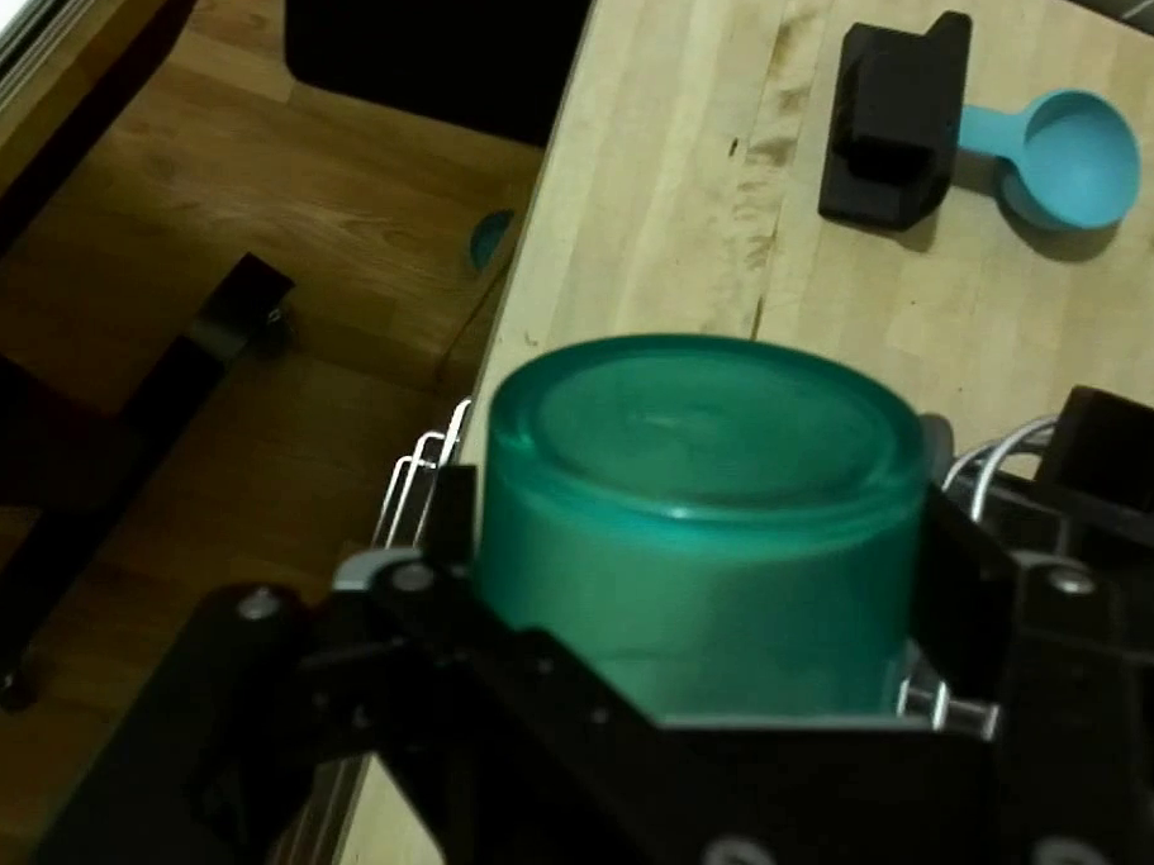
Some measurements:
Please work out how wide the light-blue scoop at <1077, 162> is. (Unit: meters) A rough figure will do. 0.08 meters
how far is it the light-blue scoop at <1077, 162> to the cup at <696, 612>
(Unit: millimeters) 461 millimeters
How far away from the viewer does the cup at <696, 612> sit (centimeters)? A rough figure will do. 13 centimeters
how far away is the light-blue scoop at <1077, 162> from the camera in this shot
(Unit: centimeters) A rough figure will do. 47 centimeters
